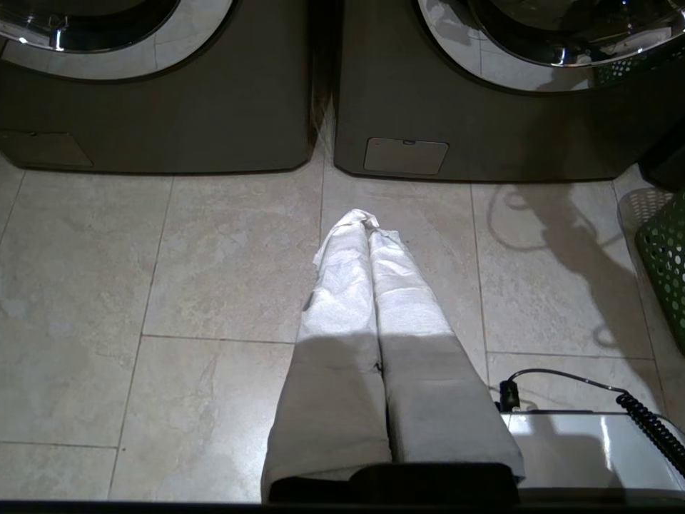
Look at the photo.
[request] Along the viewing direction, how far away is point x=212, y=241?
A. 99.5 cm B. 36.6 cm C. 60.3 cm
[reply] A
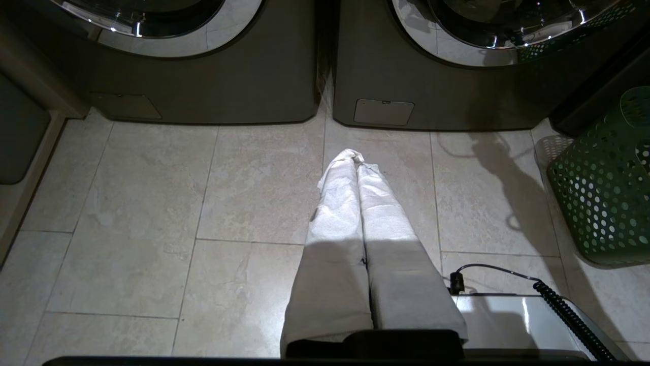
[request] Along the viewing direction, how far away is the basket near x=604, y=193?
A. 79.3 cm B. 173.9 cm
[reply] A
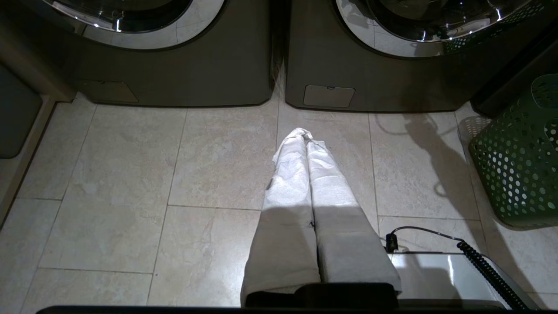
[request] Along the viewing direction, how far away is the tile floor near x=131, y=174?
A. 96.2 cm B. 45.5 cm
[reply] A
